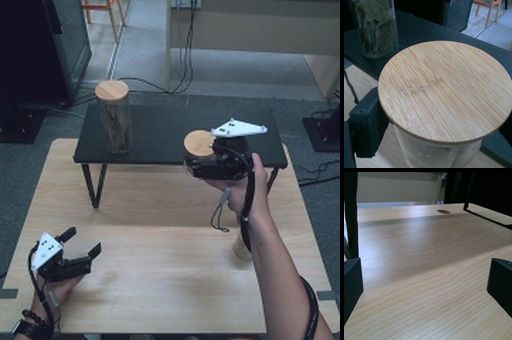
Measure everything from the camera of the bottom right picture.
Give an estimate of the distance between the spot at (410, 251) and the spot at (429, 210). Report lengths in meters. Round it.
0.34

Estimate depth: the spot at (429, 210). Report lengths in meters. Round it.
0.59

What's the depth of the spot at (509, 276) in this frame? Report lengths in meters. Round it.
0.09

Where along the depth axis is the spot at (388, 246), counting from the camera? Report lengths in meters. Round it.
0.30

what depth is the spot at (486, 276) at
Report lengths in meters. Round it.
0.27

